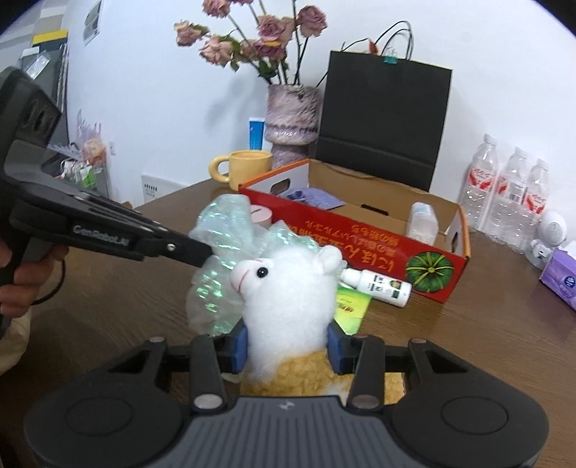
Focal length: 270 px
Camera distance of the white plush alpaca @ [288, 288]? 12.7 cm.
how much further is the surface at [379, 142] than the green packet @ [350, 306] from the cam 20.8 cm.
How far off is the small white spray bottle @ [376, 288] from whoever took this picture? 28.5 cm.
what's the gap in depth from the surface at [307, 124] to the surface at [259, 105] 13.6 cm.
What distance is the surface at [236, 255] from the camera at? 18.9 cm.
